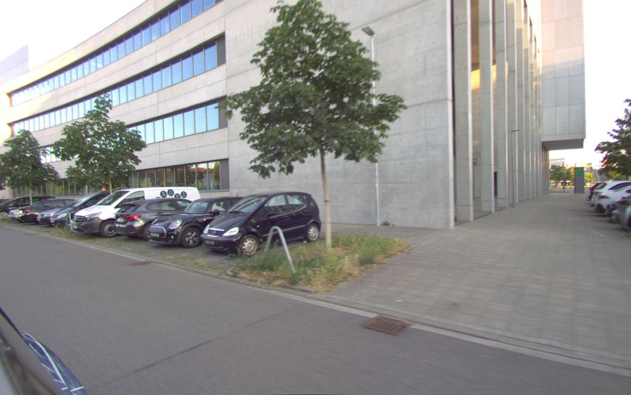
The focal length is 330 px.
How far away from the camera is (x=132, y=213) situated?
11208 millimetres

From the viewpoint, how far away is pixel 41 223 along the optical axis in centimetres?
1725

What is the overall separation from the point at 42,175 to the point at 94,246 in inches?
665

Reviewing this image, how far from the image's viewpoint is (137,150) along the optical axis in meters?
15.7

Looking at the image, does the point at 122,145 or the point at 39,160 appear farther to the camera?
the point at 39,160

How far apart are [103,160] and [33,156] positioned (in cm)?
1290

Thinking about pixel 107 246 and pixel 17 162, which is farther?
pixel 17 162

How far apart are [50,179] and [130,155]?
14.1 meters

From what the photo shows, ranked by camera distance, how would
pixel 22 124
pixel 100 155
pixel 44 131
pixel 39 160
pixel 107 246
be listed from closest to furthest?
pixel 107 246 < pixel 100 155 < pixel 39 160 < pixel 44 131 < pixel 22 124

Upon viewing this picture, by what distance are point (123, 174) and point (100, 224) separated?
11.8 ft

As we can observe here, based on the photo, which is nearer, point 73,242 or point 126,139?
point 73,242

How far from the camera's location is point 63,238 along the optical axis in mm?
13152

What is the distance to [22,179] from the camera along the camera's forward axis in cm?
2175

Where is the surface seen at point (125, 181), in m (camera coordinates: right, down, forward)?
(-9.19, -0.73, 16.25)

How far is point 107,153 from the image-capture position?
1502 centimetres

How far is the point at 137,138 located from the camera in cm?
1643

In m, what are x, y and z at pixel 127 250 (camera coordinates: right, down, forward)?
(-5.48, 1.57, 9.81)

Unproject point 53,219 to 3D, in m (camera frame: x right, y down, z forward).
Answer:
(-12.54, 1.08, 15.99)

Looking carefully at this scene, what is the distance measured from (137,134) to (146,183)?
40.1ft

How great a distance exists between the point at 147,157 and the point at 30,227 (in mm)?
8040

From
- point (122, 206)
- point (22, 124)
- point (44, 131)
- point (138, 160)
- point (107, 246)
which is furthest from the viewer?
point (22, 124)

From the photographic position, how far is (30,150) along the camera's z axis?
2282cm

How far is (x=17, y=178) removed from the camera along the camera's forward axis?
2356 cm
